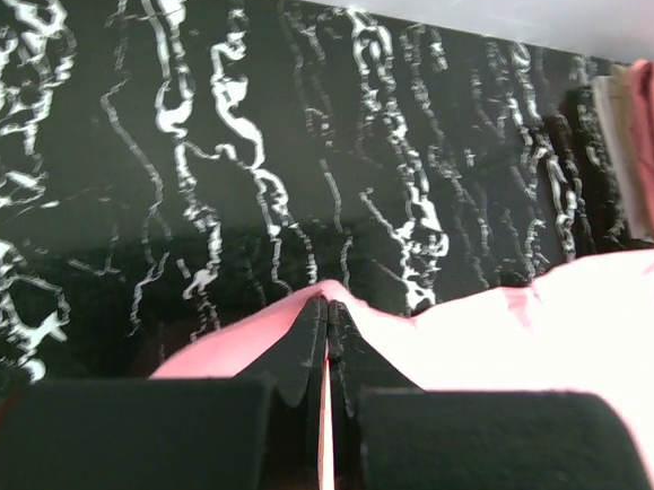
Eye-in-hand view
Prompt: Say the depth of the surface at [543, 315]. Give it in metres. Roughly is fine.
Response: roughly 0.39 m

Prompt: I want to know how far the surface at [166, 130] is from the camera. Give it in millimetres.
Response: roughly 267 mm

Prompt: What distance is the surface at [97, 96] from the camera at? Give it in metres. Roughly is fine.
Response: roughly 0.25 m

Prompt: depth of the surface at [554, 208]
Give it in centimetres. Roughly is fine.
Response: roughly 46 cm

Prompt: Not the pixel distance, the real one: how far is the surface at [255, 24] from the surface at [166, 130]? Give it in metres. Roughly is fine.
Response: roughly 0.11 m

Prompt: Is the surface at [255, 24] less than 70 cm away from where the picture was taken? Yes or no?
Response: yes

